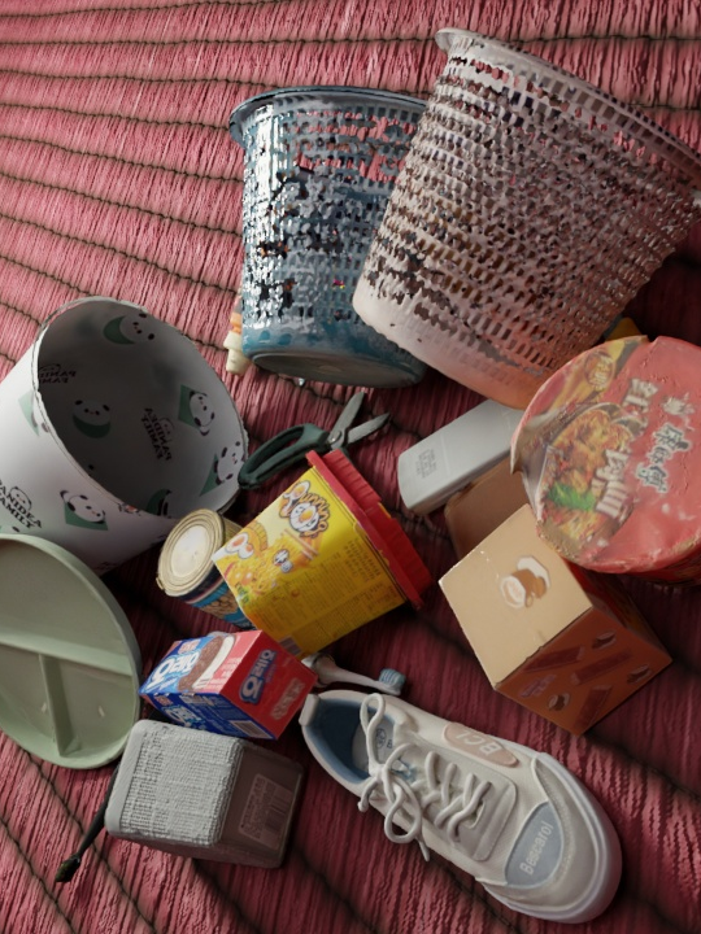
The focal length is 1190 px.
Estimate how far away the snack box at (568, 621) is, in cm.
72.7
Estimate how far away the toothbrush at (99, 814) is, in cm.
101.0
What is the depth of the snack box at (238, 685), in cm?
89.4
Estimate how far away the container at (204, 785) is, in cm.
88.3
